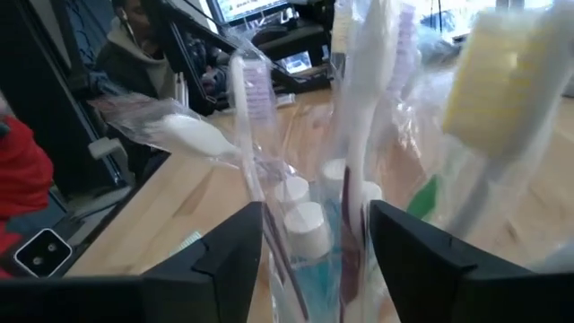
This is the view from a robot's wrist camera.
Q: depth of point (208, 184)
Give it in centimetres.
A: Approximately 40.6 centimetres.
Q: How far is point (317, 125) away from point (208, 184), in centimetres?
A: Approximately 18.8 centimetres.
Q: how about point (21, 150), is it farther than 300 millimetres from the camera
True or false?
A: True.
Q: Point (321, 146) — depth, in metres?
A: Approximately 0.394 metres.
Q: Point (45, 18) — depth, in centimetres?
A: Approximately 201.6 centimetres.
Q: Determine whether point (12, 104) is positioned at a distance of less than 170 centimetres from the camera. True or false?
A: False.
